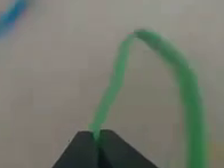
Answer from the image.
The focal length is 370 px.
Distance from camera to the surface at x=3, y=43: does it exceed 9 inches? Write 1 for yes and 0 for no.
0
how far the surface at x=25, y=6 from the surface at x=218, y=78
2.8 inches.
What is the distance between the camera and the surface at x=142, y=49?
5.2 inches.
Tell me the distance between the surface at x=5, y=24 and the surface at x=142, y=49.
2.0 inches.
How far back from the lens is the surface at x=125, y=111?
5.1 inches.
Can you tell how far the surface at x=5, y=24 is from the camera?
5.3 inches.
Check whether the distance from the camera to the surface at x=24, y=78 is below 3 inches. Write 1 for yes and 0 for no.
0
